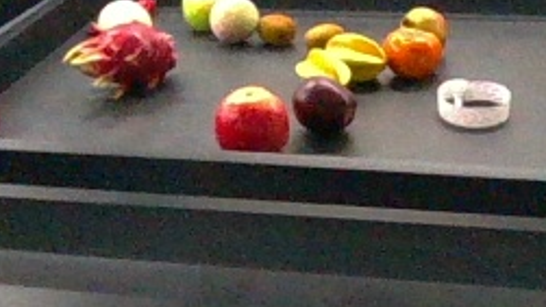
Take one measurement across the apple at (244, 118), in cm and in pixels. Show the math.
Actual size ≈ 8.9 cm
Opposite edges: (216, 118), (288, 118)
Size in the image = 288 − 216 = 72 px
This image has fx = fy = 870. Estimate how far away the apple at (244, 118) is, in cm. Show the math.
Depth = focal length × actual size ÷ size in the image = 870 × 8.9 ÷ 72 = 107.5 cm
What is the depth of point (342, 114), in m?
1.139
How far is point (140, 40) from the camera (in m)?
1.276
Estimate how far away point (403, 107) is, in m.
1.219
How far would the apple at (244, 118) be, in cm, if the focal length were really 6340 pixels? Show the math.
Depth = focal length × actual size ÷ size in the image = 6340 × 8.9 ÷ 72 = 783.7 cm
